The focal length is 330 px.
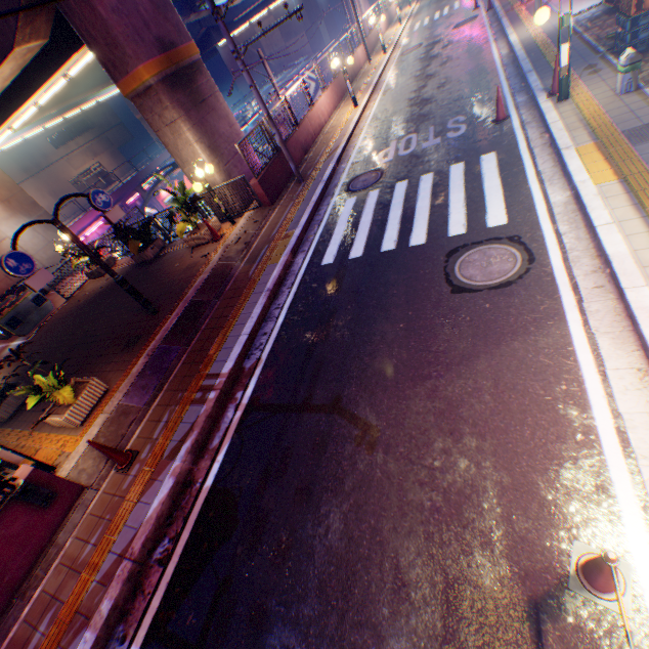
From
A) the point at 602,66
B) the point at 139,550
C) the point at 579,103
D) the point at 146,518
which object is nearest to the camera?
the point at 139,550

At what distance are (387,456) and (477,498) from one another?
111cm

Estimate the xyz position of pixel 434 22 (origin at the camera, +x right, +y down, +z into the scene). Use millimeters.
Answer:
(8186, -22538, 24410)

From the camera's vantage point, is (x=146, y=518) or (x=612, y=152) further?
(x=612, y=152)

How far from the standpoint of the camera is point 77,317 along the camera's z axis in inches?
498

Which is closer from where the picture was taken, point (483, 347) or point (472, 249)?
point (483, 347)

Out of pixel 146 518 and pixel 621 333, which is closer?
pixel 621 333

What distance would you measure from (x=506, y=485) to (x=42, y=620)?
21.2ft

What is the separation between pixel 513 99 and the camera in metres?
9.67

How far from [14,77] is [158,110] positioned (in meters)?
5.94

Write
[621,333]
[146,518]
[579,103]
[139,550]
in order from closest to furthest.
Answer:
[621,333] < [139,550] < [146,518] < [579,103]

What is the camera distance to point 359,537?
375 cm

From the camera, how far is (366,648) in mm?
3102

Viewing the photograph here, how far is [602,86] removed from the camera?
7.59m

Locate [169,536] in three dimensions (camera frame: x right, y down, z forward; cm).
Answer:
(-229, 313, 483)

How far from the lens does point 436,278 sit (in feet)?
19.8

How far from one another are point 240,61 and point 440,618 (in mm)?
13028

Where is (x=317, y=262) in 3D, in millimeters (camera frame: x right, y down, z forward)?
(-173, -1569, 8297)

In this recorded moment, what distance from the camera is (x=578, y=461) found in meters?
3.35

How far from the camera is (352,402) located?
5.02 metres

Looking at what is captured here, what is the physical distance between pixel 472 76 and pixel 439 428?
14.4 metres

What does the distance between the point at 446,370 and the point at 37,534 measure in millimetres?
7019

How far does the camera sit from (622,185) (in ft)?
17.4
